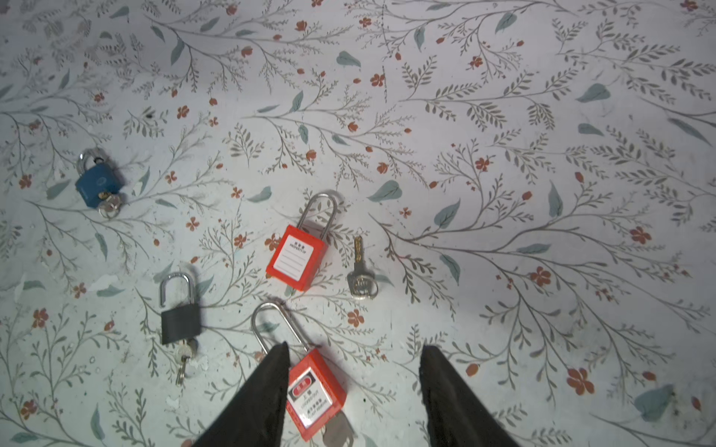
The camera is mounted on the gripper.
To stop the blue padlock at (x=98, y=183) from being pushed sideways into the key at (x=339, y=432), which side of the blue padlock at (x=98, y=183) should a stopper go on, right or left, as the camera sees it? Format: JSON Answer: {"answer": "right"}
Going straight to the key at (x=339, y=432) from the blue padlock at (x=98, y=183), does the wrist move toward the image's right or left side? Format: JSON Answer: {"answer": "right"}
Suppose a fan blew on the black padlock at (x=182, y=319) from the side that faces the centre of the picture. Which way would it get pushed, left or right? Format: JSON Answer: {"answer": "left"}
